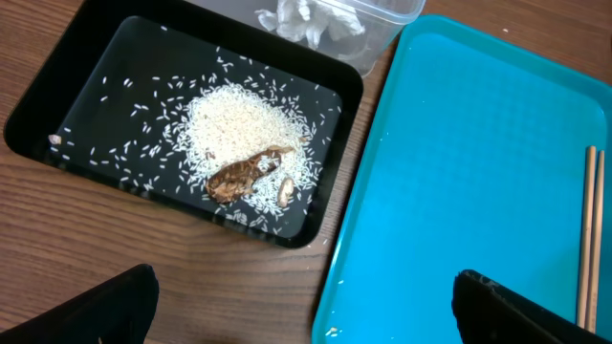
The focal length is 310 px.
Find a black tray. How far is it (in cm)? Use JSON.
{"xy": [139, 39], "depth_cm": 31.6}
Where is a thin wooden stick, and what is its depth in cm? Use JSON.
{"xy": [591, 152], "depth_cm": 37.0}
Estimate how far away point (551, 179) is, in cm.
35.6
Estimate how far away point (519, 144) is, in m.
0.360
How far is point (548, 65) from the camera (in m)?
0.377
